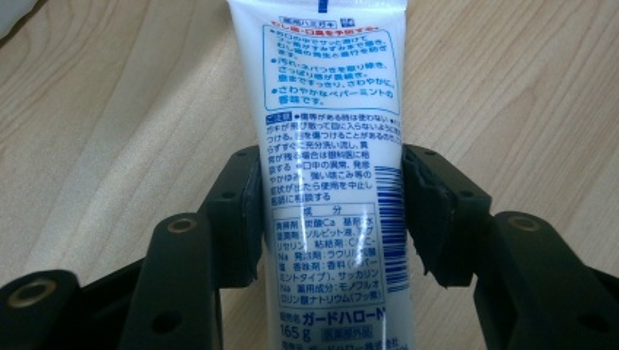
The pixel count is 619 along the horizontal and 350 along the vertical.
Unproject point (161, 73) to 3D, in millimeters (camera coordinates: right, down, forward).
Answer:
(-52, -36, 110)

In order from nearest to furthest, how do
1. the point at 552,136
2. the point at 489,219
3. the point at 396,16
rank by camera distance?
the point at 489,219
the point at 396,16
the point at 552,136

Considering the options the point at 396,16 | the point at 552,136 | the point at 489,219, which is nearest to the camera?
the point at 489,219

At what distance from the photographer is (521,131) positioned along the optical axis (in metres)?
0.117

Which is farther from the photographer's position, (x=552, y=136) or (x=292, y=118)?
(x=552, y=136)

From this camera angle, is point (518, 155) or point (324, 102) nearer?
point (324, 102)

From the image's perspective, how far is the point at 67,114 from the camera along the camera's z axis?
0.107 metres

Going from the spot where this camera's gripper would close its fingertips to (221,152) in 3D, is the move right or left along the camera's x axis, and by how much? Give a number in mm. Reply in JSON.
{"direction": "left", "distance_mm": 40}

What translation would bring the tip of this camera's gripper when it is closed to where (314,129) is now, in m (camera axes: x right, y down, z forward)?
(-0.009, -0.014, -0.028)

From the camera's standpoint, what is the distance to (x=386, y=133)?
0.087 meters

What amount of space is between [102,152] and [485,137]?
0.135 m

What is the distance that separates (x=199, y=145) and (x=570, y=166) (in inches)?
5.33

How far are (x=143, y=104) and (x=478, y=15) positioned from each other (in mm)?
127

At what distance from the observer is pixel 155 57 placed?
110 mm

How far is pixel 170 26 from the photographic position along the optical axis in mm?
111

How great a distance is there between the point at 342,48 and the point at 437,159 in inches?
1.63

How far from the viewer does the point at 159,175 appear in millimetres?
107

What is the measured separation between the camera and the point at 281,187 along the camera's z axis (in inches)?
3.27

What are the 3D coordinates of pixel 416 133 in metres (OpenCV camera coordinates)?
(0.039, -0.015, 0.114)

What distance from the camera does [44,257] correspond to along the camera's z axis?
0.103m

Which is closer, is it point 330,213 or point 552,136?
point 330,213

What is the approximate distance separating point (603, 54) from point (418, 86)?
75 mm

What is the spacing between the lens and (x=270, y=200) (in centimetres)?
8.4

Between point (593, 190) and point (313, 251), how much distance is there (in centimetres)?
11.2

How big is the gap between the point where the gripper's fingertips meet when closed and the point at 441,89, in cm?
5.1

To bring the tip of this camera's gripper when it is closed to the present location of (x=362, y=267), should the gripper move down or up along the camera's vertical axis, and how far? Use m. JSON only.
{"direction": "down", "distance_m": 0.021}

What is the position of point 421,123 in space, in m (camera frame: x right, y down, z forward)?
(0.040, -0.019, 0.115)
